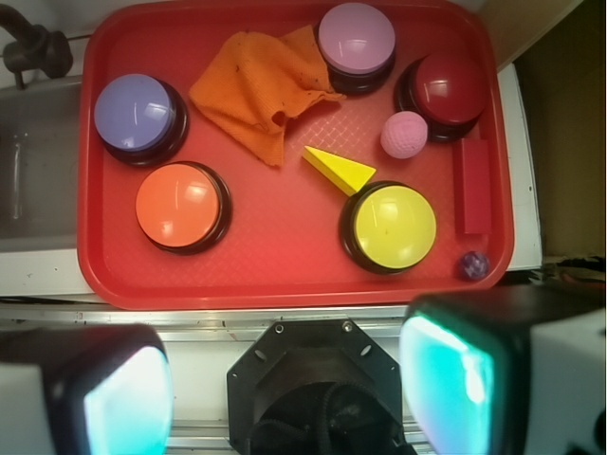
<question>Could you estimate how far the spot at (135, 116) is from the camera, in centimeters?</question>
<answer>26.4 centimeters</answer>
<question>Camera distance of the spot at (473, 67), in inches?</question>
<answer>10.8 inches</answer>
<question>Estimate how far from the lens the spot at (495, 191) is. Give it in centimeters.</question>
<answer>28.6 centimeters</answer>
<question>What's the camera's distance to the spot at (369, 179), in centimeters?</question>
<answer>26.8 centimeters</answer>
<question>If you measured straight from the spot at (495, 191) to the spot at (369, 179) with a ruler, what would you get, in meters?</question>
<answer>0.128 meters</answer>
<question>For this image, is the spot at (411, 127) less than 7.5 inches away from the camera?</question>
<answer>no</answer>
